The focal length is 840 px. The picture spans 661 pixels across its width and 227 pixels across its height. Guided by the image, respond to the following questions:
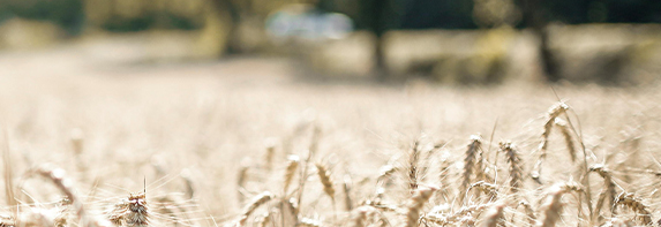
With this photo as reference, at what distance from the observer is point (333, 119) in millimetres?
6034

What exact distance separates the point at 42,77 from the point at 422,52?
1171 centimetres

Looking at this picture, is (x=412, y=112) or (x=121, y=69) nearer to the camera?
(x=412, y=112)

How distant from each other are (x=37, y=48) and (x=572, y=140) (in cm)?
5596

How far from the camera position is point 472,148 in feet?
6.90

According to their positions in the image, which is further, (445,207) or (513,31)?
(513,31)

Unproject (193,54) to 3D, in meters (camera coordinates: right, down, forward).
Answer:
(-6.64, -2.83, 39.99)

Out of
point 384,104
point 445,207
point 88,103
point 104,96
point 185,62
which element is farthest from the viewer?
point 185,62

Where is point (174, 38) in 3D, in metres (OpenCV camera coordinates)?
(-10.08, -4.84, 53.43)

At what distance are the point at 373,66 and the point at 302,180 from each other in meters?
25.0

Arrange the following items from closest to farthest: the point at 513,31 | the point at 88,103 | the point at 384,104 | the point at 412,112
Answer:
the point at 412,112, the point at 384,104, the point at 88,103, the point at 513,31

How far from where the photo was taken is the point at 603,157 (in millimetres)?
2592

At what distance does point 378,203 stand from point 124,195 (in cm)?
62

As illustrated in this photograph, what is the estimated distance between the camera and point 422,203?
5.30 feet

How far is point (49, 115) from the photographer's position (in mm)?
7157

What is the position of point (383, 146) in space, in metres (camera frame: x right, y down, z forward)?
(0.18, 0.12, 3.05)

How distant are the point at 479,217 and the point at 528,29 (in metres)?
21.3

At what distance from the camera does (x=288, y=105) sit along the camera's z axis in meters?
8.65

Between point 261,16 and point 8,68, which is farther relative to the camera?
point 261,16

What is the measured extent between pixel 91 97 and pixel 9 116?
503cm

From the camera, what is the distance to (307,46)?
36795mm

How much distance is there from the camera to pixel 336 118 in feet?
20.7

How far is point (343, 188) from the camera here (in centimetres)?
239
